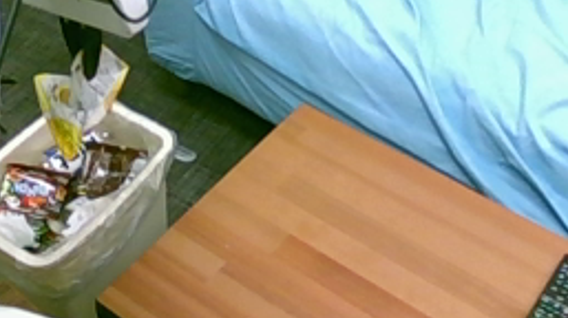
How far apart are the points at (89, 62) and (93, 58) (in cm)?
0.9
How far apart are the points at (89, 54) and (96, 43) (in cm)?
1.7
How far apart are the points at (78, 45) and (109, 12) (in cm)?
10.4
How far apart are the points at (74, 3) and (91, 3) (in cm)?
3.1
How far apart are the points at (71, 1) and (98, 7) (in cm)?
4.3
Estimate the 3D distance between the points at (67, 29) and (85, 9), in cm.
6.5
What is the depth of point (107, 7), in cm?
102.5
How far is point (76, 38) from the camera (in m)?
1.104
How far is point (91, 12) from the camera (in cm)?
104.5
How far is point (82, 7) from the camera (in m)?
1.050
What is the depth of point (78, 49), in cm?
111.5
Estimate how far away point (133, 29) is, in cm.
102.9
